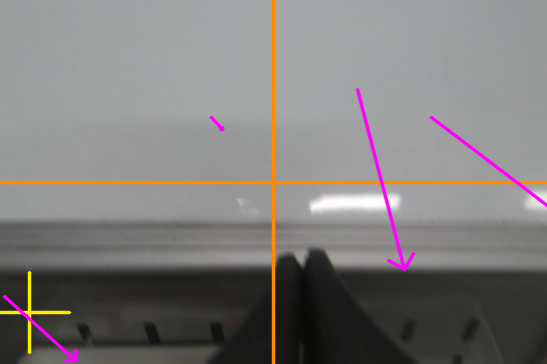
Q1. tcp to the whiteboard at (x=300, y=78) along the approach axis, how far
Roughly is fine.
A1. approx. 104 millimeters

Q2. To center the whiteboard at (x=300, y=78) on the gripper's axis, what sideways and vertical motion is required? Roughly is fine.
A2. left by 1 millimeter, up by 34 millimeters

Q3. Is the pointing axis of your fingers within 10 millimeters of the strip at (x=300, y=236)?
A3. no

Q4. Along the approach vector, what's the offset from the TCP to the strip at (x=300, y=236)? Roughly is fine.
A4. approx. 63 millimeters

